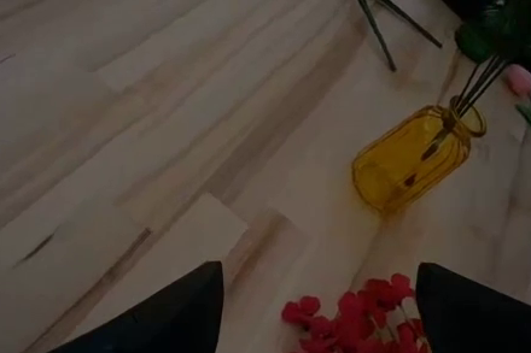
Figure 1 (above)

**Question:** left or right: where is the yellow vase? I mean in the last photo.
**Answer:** Right

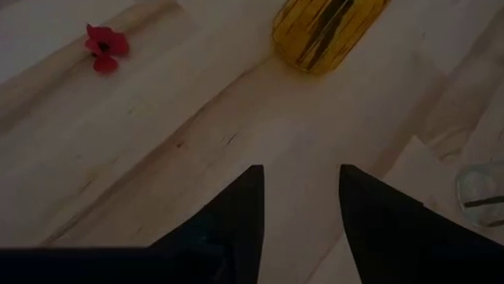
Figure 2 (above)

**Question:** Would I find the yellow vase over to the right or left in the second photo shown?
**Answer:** Right

